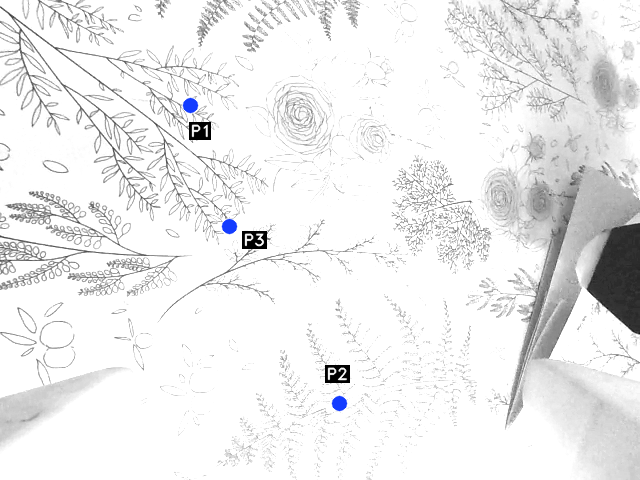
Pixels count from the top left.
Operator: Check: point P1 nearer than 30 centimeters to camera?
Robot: yes
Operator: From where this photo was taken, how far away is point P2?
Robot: 19.5 centimeters
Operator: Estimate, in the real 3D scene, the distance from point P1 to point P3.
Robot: 5.4 centimeters
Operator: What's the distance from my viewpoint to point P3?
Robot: 17.2 centimeters
